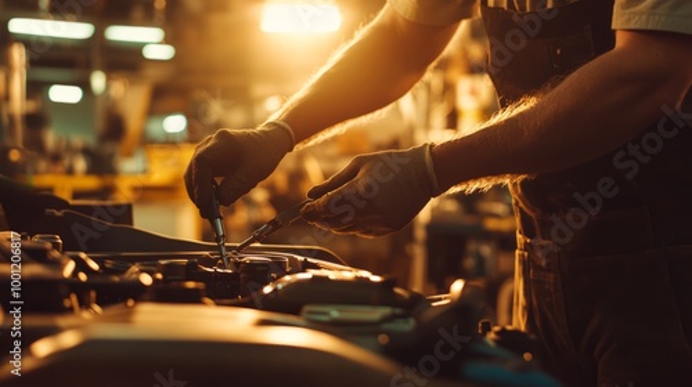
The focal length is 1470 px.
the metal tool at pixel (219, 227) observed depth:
1.9 m.
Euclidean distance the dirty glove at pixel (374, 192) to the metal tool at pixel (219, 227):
0.2 m.
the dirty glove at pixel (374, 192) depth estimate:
1.8 m.
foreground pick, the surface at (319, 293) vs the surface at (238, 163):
The surface at (319, 293).
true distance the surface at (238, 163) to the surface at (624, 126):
0.5 m.
